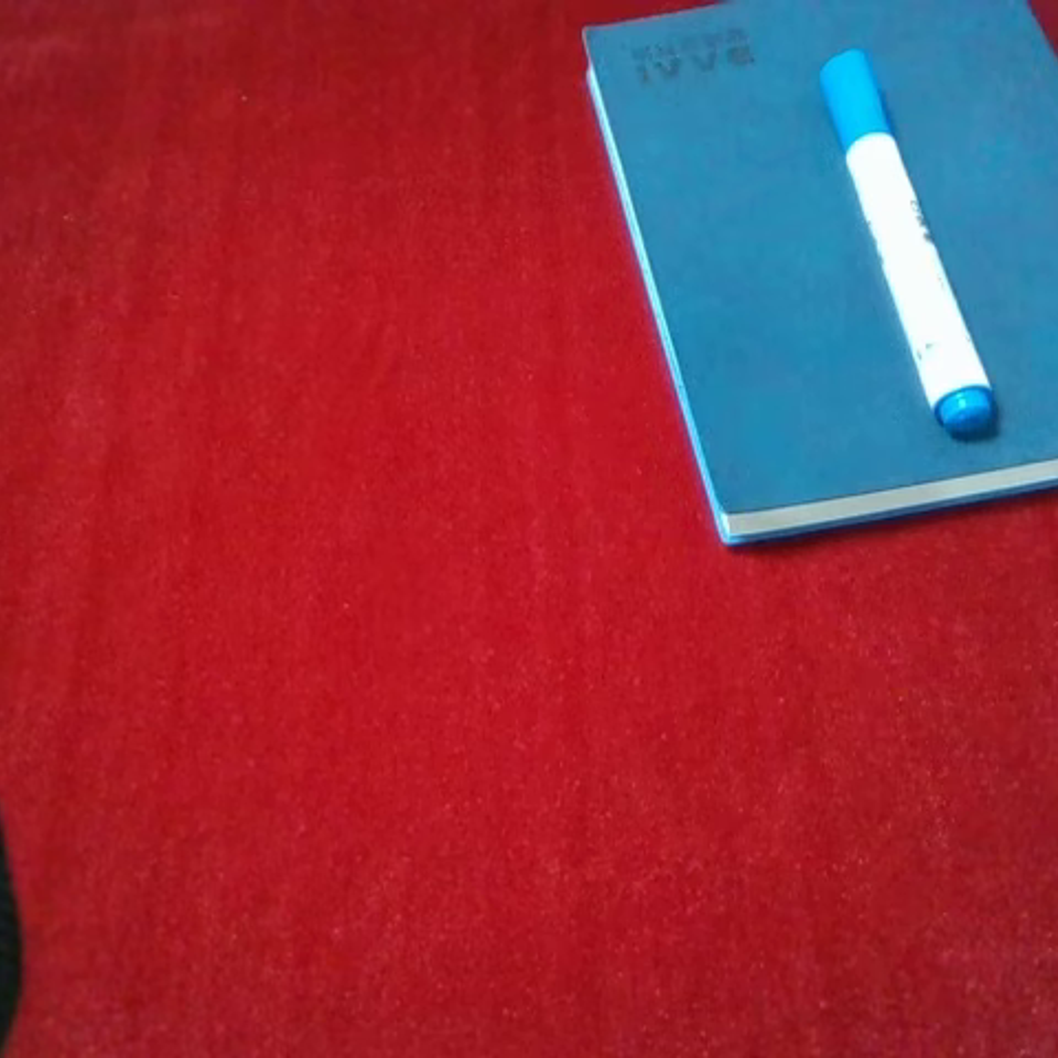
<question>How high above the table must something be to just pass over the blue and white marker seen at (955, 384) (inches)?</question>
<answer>Its top is 1.2 in up.</answer>
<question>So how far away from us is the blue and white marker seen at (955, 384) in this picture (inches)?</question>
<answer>Estimated at 14.8 in.</answer>
